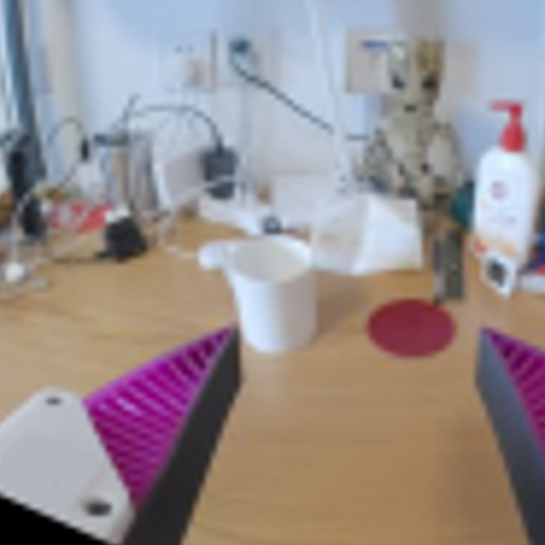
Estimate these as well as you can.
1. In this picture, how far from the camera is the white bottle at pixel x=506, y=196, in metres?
The depth is 0.496 m.
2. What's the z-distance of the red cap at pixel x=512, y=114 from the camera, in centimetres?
46.0 cm or so.
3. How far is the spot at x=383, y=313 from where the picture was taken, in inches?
Around 20.4 in.
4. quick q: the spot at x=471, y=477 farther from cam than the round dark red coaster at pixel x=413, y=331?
No.
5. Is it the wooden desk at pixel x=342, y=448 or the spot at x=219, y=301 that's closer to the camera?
It looks like the wooden desk at pixel x=342, y=448 is nearer.
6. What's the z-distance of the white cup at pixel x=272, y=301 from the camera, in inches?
17.6 in, roughly.
